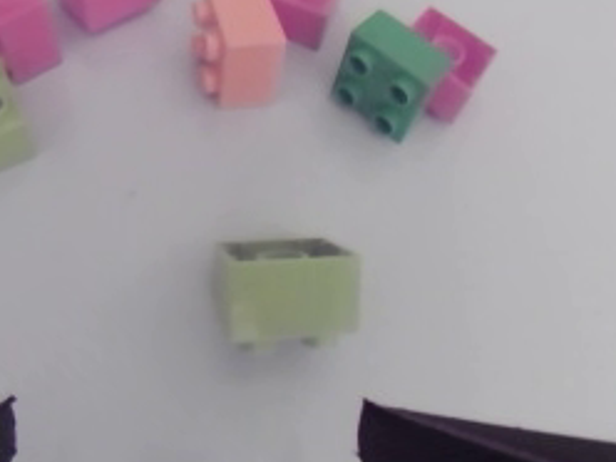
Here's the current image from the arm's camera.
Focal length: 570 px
the spot at [120, 70] depth (from camera): 186 mm.
the light green brick at [289, 289] z distance from camera: 127 mm.
depth at the spot at [475, 408]: 159 mm.
depth reading for the spot at [279, 281]: 126 mm.
camera range to the spot at [433, 445]: 80 mm.
farther from lens, the spot at [502, 63] or the spot at [75, 371]: The spot at [502, 63].
